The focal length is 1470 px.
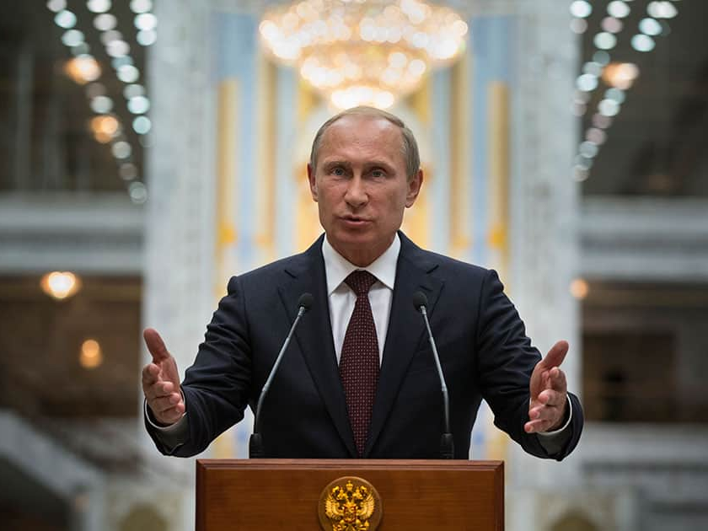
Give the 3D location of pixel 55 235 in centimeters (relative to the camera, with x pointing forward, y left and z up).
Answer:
(1899, 385, 39)

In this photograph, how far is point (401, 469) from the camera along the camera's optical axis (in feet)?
7.77

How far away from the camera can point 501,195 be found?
15.1 meters

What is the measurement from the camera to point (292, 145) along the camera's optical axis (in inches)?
587

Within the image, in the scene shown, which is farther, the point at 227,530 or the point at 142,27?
the point at 142,27

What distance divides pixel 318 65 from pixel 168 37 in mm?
2064

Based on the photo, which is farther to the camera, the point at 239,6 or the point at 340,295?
the point at 239,6

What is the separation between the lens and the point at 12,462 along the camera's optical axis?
657 inches

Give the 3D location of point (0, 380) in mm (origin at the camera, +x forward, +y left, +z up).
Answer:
(18260, 4377, -1424)

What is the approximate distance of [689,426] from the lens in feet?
66.8

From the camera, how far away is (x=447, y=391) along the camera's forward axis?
2.68 metres

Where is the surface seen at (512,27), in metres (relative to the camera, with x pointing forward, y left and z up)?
(15.15, -1.63, 2.45)

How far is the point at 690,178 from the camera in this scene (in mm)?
20302

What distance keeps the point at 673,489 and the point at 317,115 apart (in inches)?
320

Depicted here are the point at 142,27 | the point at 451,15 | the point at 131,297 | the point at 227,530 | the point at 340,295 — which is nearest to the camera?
the point at 227,530

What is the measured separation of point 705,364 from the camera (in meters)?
22.9

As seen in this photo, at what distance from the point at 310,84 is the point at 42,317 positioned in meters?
10.5

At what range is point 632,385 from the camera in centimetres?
2299

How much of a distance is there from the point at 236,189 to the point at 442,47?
104 inches

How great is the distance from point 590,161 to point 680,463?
435cm

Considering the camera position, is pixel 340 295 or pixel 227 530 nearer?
pixel 227 530

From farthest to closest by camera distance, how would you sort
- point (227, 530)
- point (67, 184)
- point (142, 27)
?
point (67, 184) > point (142, 27) > point (227, 530)

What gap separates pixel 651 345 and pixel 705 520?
14.8 ft
